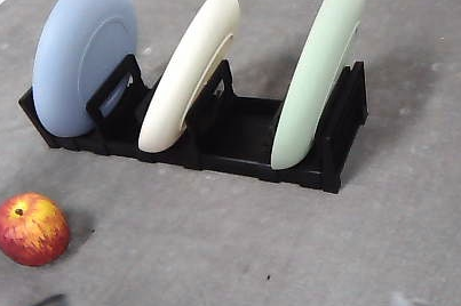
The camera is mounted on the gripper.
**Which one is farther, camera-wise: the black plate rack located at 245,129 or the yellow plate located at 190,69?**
the black plate rack

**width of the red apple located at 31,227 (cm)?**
approximately 8.0 cm

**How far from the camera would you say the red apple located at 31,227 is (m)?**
approximately 0.516 m

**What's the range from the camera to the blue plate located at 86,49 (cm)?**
approximately 54.5 cm

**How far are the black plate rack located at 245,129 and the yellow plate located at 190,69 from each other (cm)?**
approximately 14.9 cm

